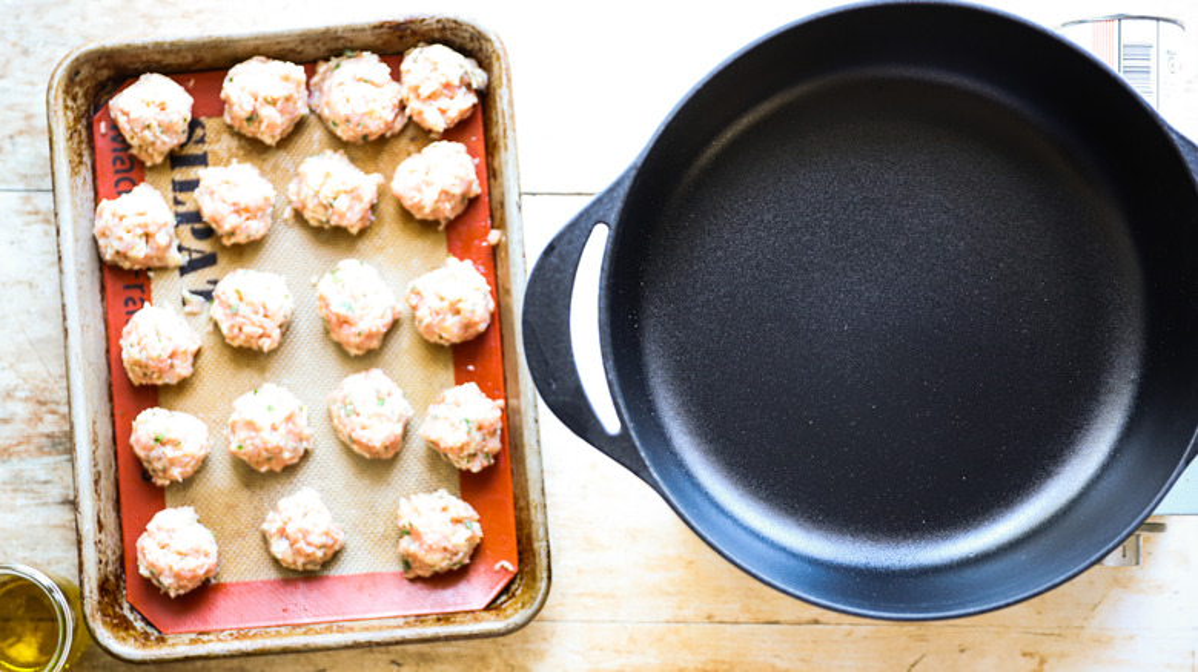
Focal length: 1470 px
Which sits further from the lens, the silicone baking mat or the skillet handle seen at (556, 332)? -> the silicone baking mat
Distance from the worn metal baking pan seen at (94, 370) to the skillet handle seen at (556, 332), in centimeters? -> 27.2 centimetres
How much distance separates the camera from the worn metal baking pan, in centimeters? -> 77.6 centimetres
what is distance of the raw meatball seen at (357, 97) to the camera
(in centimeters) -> 77.4 centimetres
